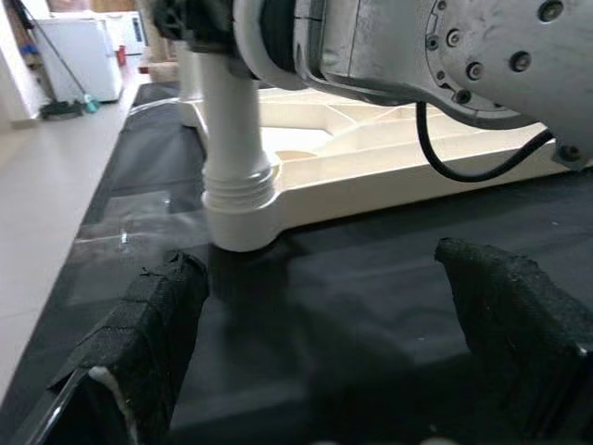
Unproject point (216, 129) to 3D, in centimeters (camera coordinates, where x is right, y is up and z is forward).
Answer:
(-5.3, 6.0, 23.9)

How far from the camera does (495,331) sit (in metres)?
0.077

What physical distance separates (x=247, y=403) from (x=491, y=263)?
5.79 inches

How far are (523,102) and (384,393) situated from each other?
14.4 cm

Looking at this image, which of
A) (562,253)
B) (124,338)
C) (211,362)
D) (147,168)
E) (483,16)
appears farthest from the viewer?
(147,168)

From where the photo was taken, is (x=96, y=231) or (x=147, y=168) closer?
(x=96, y=231)

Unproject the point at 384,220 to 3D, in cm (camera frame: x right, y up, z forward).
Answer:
(7.1, 0.3, 31.2)

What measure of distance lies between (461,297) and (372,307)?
5.70 inches

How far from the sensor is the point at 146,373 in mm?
69

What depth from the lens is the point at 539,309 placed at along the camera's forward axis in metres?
0.066

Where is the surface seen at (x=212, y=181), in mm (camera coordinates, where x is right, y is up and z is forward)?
(-58, 29, 254)

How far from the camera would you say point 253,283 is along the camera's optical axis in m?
0.254

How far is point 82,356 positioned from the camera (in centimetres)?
6.1

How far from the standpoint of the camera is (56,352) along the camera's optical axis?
0.213m

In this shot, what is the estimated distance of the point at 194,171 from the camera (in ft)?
1.345

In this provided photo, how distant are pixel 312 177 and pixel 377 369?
165mm

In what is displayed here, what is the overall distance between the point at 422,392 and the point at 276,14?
0.191 m

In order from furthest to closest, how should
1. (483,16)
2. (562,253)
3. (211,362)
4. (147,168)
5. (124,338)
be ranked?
(147,168)
(562,253)
(211,362)
(483,16)
(124,338)

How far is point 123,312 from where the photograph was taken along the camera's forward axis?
7.1cm

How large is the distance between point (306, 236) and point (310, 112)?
0.809ft

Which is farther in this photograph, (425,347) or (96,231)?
(96,231)

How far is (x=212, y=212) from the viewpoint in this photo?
0.264 m

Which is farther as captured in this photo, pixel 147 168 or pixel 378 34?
pixel 147 168
